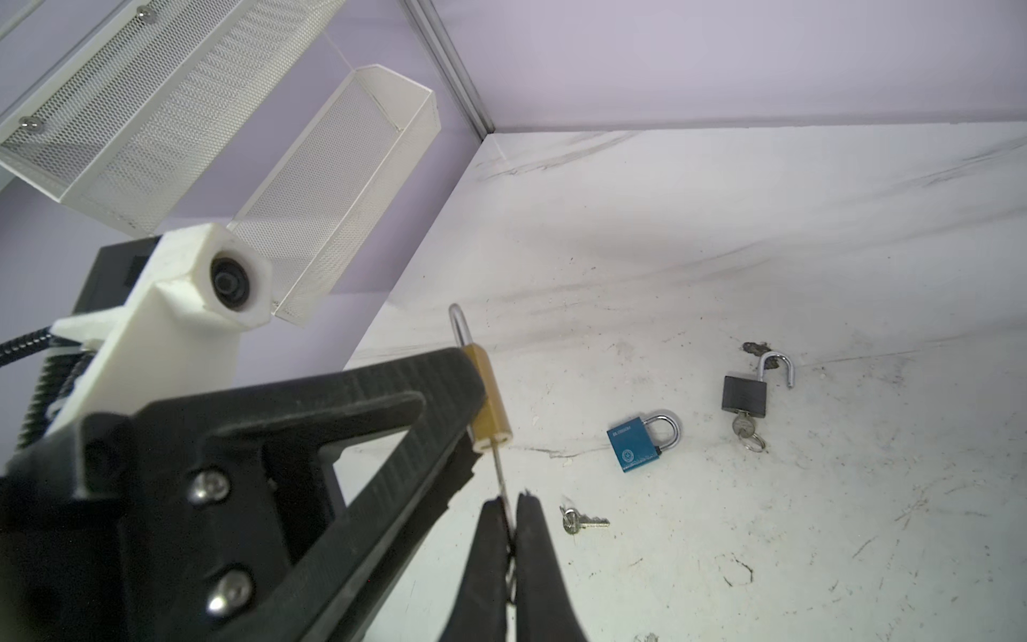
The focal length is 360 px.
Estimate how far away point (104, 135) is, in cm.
35.1
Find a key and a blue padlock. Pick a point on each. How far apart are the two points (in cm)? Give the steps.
Key: at (575, 520), depth ≈ 33.8 cm
Blue padlock: at (636, 451), depth ≈ 32.9 cm
Gap in the image plane ≈ 8.4 cm
Depth gap = 33.8 - 32.9 = 0.9 cm
Total distance = √(gap in the image plane² + depth gap²) = √(8.4² + 0.9²) = 8.4 cm
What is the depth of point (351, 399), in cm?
9.0
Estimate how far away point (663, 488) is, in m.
0.319
